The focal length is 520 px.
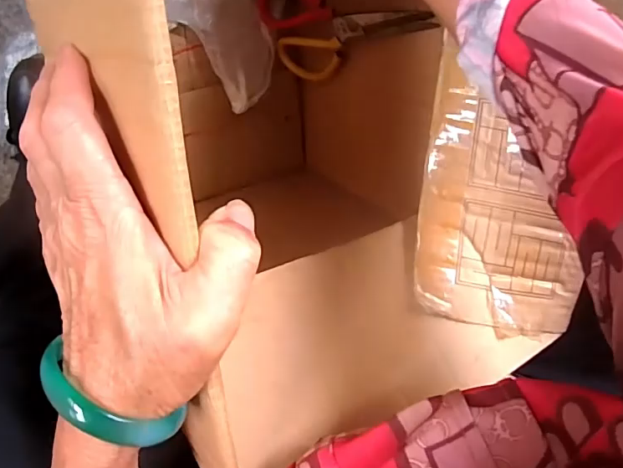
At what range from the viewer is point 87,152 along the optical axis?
15.8cm

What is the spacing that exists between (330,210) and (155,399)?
446mm

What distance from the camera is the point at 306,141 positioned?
0.621m

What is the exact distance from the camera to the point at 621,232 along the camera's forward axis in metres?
0.158

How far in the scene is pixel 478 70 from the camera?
0.786ft

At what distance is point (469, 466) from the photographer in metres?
0.178

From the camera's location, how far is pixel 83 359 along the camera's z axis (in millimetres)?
173

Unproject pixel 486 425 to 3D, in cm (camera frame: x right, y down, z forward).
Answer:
(7.0, 7.5, 18.6)

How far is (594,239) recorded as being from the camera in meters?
0.174

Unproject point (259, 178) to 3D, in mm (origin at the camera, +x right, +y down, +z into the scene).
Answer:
(-61, -65, 606)

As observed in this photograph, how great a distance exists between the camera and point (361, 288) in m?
0.328

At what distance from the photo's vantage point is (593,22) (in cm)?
18.2

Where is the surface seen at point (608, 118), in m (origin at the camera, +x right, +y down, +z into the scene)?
(0.112, -0.043, 0.167)
